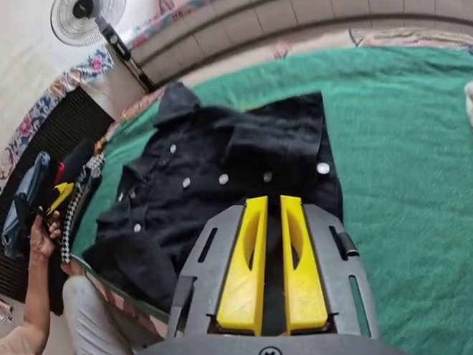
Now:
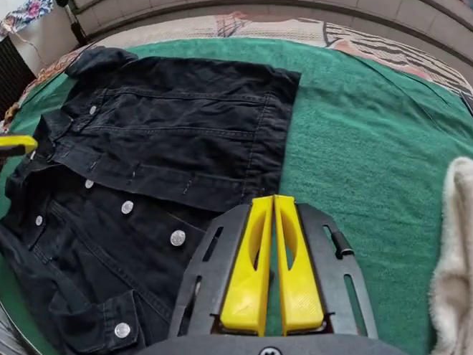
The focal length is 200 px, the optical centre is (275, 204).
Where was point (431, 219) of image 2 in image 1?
[464, 129]
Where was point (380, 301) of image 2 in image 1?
[442, 181]
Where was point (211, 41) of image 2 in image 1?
[274, 64]
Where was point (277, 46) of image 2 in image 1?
[323, 54]
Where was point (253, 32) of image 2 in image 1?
[301, 50]
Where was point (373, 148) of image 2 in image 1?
[406, 95]
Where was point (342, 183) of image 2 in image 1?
[390, 117]
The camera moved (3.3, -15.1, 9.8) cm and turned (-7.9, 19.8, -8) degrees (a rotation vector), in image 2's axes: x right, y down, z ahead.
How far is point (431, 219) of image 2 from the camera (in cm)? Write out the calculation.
Same point in image 1: (464, 129)
Lens distortion: too large to triangulate
Depth by eye ≈ 22.8 cm
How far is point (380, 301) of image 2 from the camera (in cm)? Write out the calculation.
Same point in image 1: (442, 181)
Lens distortion: too large to triangulate
Depth by eye ≈ 19.5 cm
